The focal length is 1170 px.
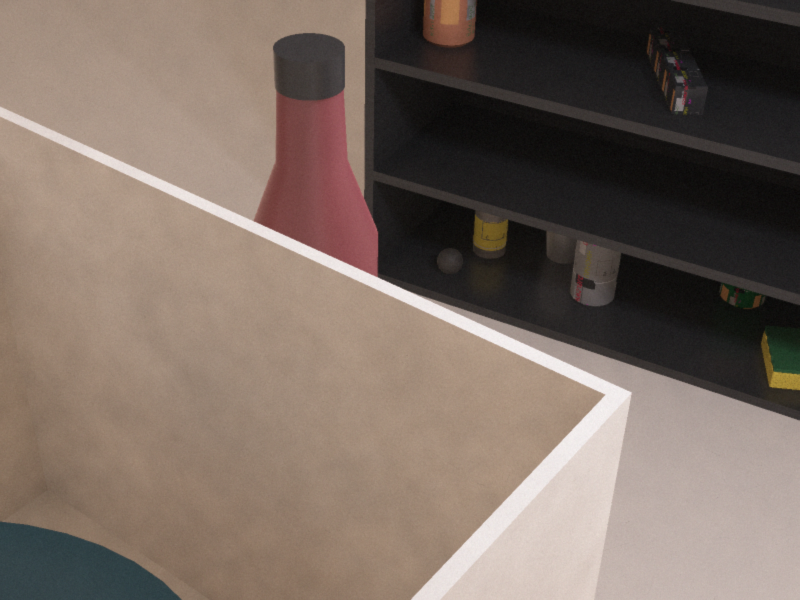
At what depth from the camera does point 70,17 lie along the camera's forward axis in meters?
2.622

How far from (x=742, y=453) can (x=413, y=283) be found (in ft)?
1.801

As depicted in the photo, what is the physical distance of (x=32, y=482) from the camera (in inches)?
22.87

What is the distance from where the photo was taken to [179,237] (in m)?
0.418

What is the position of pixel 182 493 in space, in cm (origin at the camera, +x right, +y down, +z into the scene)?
(-9.4, 8.4, 50.6)

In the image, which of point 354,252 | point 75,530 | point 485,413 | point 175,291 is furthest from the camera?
point 75,530

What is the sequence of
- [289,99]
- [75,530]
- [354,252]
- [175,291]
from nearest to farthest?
[175,291] < [289,99] < [354,252] < [75,530]

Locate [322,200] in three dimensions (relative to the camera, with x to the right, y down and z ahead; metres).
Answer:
(-0.034, -0.043, 0.509)

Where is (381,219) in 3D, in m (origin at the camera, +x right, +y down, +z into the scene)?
(-0.028, -0.123, 1.779)

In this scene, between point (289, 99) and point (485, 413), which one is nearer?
point (485, 413)

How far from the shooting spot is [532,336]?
170.7 cm

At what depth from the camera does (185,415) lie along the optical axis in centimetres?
47.4

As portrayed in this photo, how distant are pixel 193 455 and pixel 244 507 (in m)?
0.031

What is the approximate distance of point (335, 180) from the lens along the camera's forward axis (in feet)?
1.672

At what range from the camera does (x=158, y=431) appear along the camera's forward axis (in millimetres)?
494

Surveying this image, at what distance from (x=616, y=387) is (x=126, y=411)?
25.0 cm

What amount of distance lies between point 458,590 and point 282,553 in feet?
0.706

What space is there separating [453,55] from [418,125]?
205 mm

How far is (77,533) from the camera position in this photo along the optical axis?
0.569 m

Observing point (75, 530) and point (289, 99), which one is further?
point (75, 530)

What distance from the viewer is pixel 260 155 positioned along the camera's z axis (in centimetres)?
212.7

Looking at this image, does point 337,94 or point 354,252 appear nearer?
point 337,94

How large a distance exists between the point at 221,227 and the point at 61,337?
0.471ft
